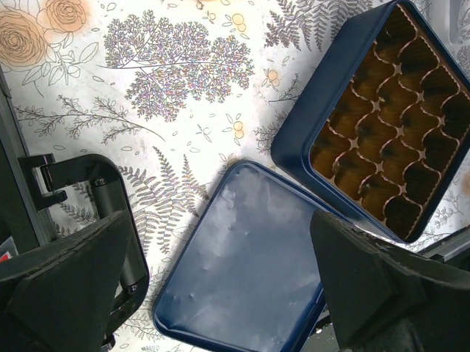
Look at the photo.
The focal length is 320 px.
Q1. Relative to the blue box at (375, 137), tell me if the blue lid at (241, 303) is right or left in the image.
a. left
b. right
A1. a

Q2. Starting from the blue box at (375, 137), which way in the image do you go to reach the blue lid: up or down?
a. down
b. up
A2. a

